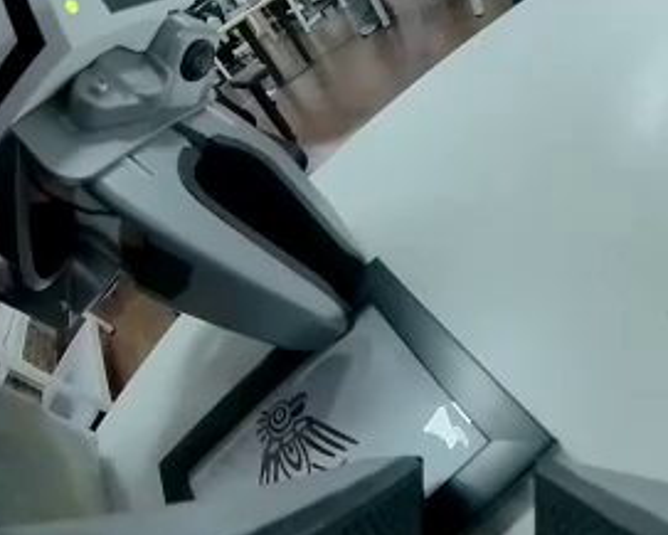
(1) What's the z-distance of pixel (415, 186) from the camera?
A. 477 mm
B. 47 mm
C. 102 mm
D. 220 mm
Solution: D.
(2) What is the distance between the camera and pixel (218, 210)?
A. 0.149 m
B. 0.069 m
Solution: A.
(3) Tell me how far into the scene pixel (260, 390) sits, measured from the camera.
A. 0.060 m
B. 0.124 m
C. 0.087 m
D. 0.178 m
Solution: D.
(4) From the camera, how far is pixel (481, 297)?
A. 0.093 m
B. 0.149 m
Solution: B.
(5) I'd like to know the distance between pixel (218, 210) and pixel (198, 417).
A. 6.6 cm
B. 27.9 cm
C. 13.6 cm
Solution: C.
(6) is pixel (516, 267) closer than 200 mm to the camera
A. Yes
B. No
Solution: A.
